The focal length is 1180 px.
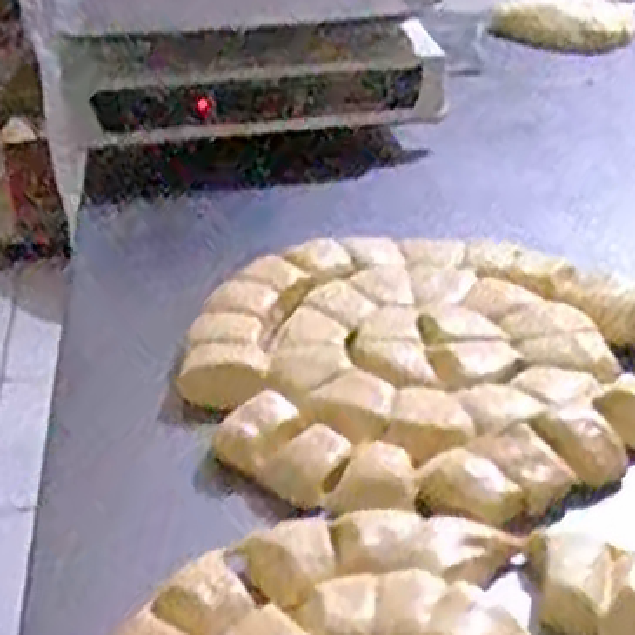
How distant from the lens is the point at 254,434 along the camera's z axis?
656mm

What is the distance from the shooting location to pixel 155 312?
3.339 feet

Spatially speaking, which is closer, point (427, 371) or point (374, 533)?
point (374, 533)

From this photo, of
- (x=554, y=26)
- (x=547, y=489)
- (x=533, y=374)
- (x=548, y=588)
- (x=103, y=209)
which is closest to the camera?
(x=548, y=588)

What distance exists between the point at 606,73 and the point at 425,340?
588 millimetres

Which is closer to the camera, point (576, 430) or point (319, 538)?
point (319, 538)

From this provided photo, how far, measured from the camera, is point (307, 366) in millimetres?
714

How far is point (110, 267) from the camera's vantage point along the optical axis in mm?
996

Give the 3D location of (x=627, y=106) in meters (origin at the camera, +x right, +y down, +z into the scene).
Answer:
(0.297, -0.201, 1.147)

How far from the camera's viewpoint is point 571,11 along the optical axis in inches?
51.83

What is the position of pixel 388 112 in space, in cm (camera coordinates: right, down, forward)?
(6.2, -17.7, 103.8)

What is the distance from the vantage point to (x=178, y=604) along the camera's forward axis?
53.1cm

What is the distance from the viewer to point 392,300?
0.779 meters

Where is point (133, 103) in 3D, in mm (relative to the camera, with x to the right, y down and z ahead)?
(-147, -170, 954)

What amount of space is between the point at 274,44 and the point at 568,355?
41.0 centimetres

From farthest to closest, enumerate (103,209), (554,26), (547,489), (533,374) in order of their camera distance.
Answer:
(554,26) → (103,209) → (533,374) → (547,489)

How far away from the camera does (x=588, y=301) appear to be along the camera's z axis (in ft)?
2.601

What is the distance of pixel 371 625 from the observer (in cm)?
52.4

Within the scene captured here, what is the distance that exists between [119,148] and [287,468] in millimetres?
423

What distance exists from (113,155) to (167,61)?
0.086 meters

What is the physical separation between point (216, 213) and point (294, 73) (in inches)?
5.27

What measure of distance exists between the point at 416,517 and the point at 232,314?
0.746 ft
